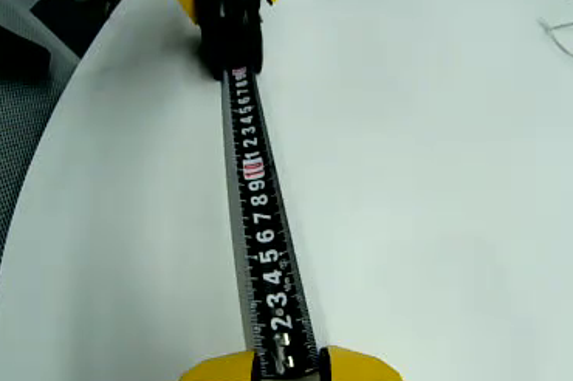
Input: Is the width of the black tape measure above 40 millimeters? Answer yes or no.
Output: no
